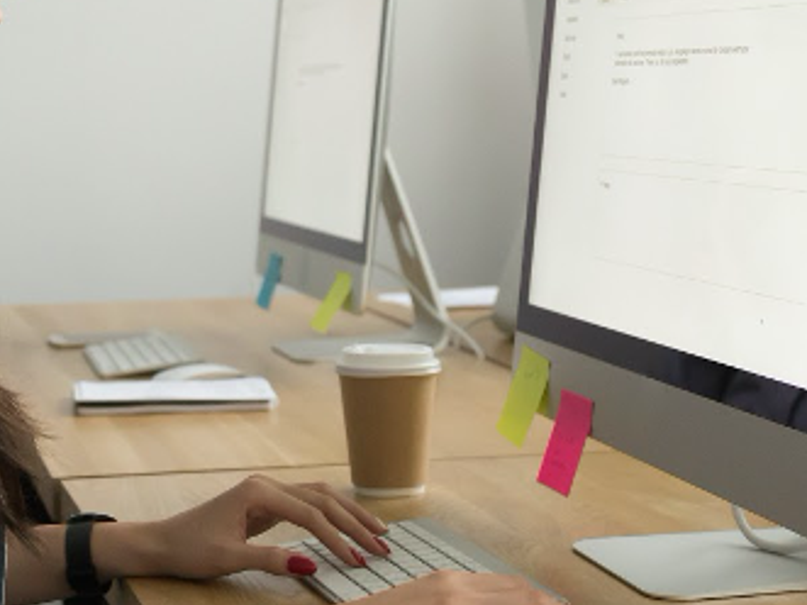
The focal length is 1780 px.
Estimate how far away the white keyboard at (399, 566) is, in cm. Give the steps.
Edge pixels: (302, 585), (485, 551)
Real size ≈ 13.0 cm
Apparent size = √((485 − 302)² + (585 − 551)²) = 186 px
Depth = focal length × real size ÷ apparent size = 1780 × 13.0 ÷ 186 = 124.4 cm
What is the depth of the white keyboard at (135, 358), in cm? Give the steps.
Edge pixels: (88, 365), (190, 345)
Real size ≈ 13.7 cm
Apparent size = √((190 − 88)² + (365 − 345)²) = 104 px
Depth = focal length × real size ÷ apparent size = 1780 × 13.7 ÷ 104 = 234.5 cm
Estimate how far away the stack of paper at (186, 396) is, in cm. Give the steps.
Edge pixels: (71, 396), (275, 392)
Real size ≈ 23.3 cm
Apparent size = √((275 − 71)² + (396 − 392)²) = 204 px
Depth = focal length × real size ÷ apparent size = 1780 × 23.3 ÷ 204 = 203.3 cm
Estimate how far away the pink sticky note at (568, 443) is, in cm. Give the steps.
Edge pixels: (581, 394), (552, 491)
Real size ≈ 7.5 cm
Apparent size = √((581 − 552)² + (491 − 394)²) = 101 px
Depth = focal length × real size ÷ apparent size = 1780 × 7.5 ÷ 101 = 132.2 cm
